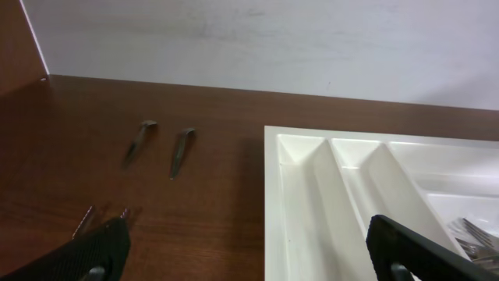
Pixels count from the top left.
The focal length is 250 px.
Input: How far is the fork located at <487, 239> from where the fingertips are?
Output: 13 inches.
